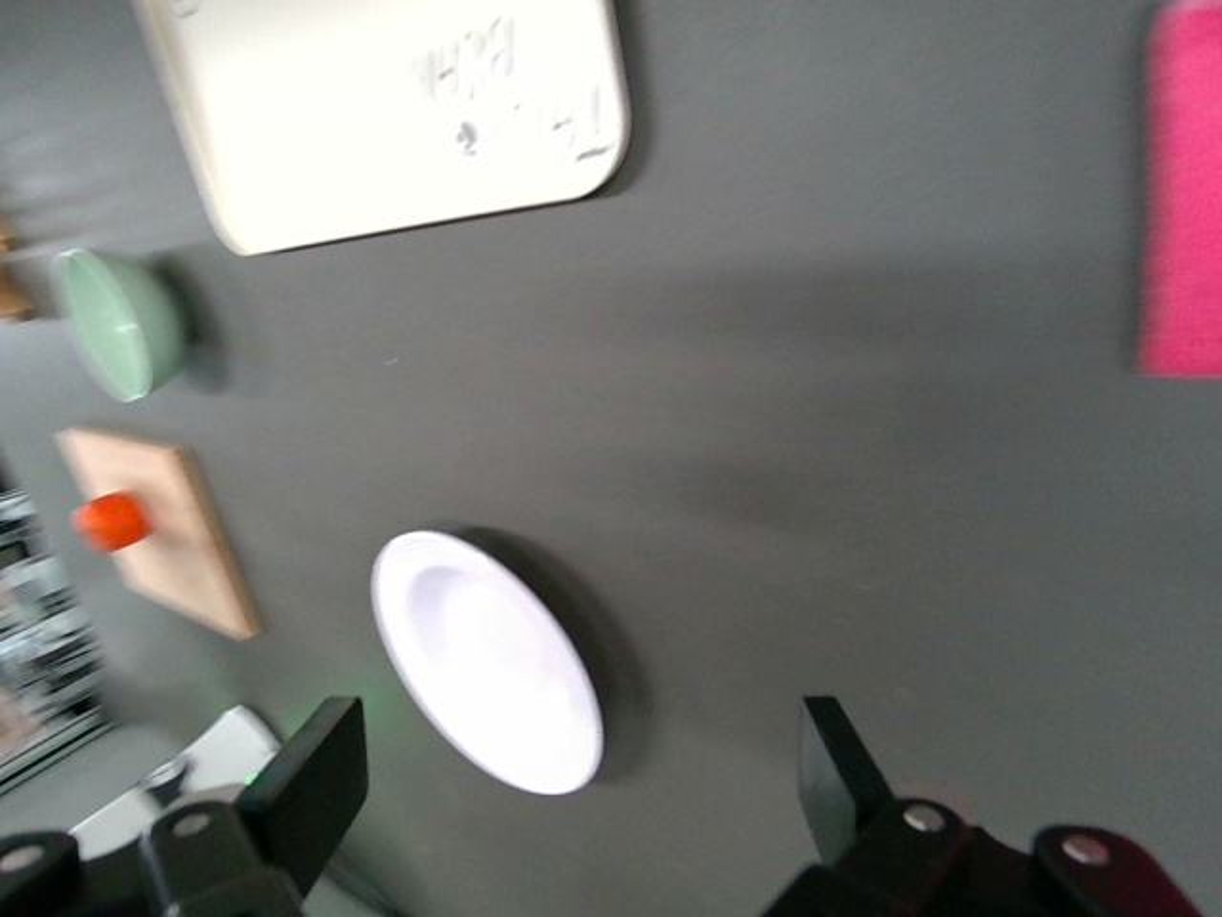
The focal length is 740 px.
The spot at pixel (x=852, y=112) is 0 millimetres above the table.
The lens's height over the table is 301 millimetres.
